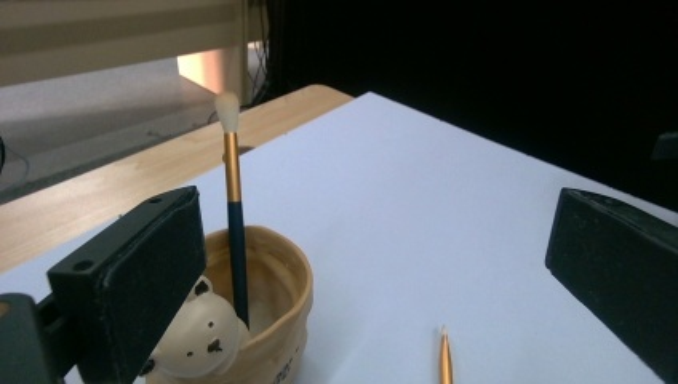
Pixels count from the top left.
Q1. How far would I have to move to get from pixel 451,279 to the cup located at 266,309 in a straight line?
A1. Approximately 15.1 centimeters.

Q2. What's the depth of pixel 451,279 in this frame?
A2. Roughly 28.0 centimeters.

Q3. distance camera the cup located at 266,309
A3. That's 21.5 centimeters.

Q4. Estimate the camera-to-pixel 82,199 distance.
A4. About 31.5 centimeters from the camera.

